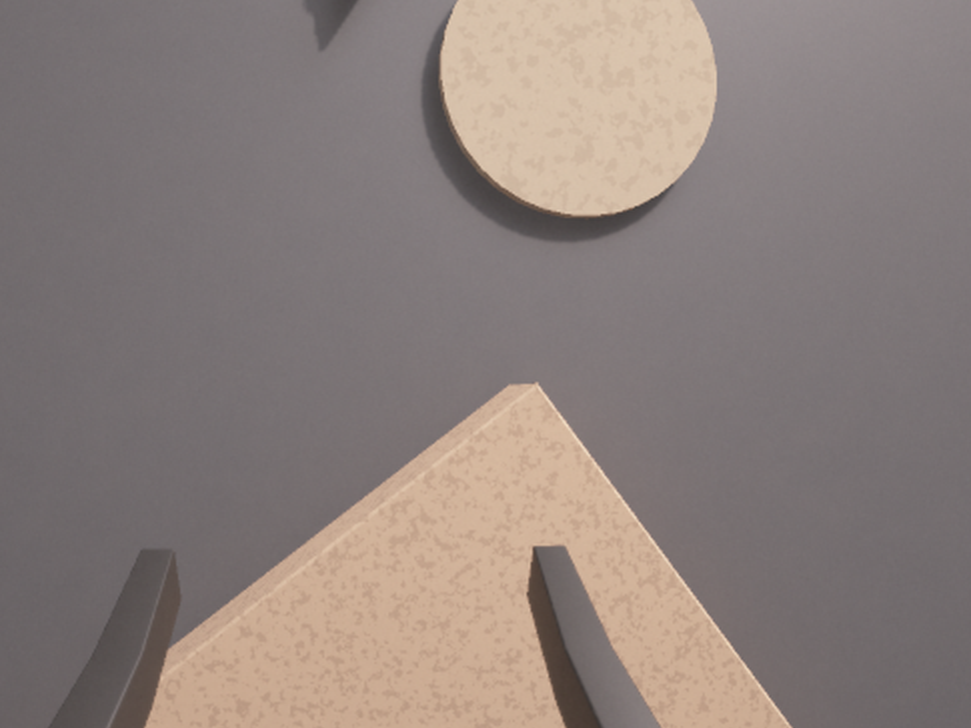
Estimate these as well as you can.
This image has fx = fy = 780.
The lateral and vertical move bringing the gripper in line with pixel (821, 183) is 15 cm right and 5 cm up.
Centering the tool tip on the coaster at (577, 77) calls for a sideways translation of 7 cm right.
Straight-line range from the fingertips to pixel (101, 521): 9 cm.
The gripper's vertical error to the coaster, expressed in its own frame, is 8 cm up.
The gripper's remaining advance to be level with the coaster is 12 cm.
